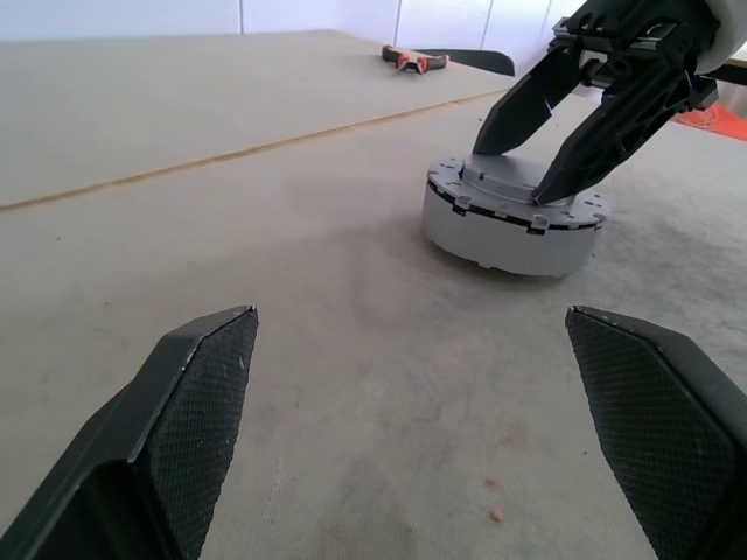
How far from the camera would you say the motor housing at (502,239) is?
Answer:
21.6 cm
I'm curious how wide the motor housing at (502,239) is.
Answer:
8.9 cm
